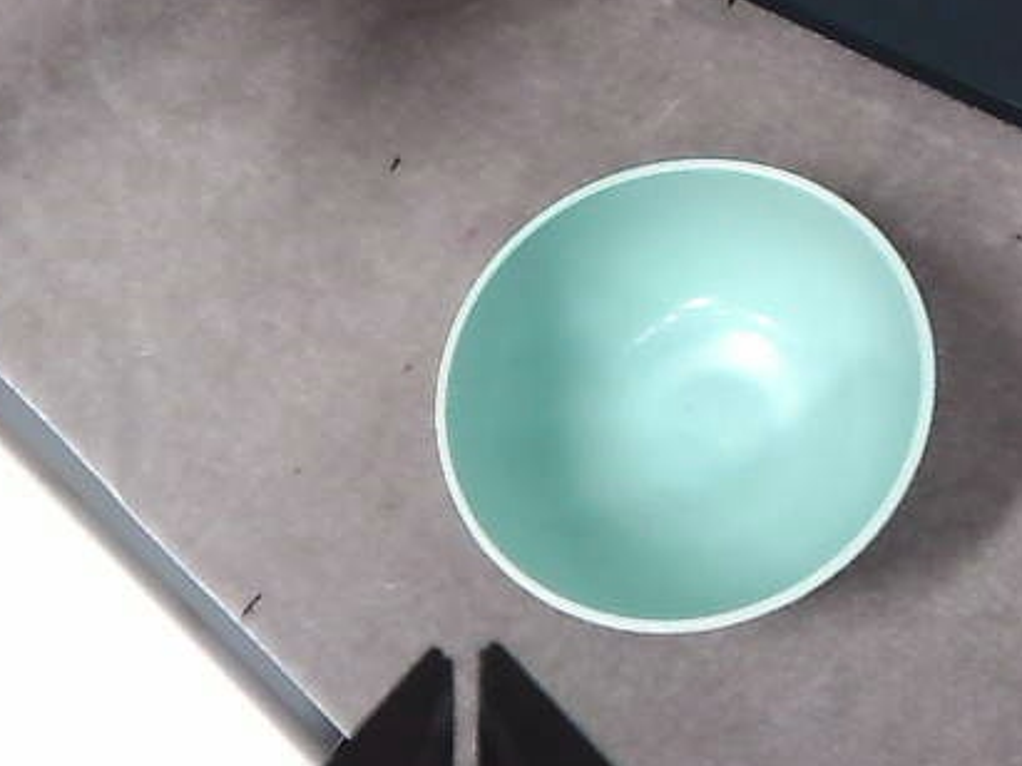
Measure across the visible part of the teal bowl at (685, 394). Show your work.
Real span ≈ 12.3 cm
Edge pixels: (438, 395), (933, 395)
Apparent span = 933 - 438 = 495 px
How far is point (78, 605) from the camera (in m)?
0.39
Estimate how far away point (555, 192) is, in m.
0.36
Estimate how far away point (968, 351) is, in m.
0.30
